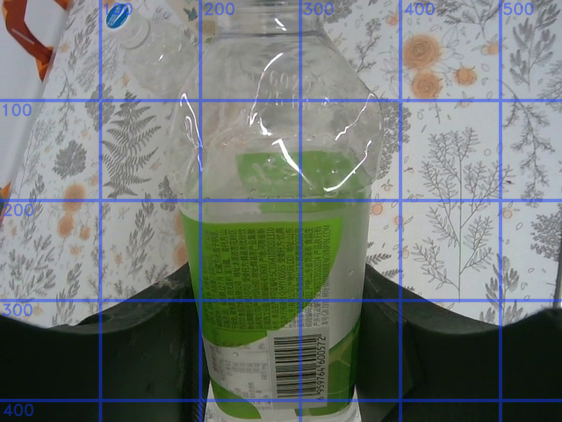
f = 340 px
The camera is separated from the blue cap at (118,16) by 29 centimeters.
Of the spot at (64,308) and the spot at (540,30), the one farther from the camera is the spot at (64,308).
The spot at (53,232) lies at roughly 49 centimeters from the camera.
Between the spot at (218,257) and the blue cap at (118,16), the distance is 30 centimeters.
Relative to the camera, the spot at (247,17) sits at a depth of 8 centimeters.
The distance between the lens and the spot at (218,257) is 8 centimeters.
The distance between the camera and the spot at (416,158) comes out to 35 centimeters.
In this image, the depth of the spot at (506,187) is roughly 32 centimeters.
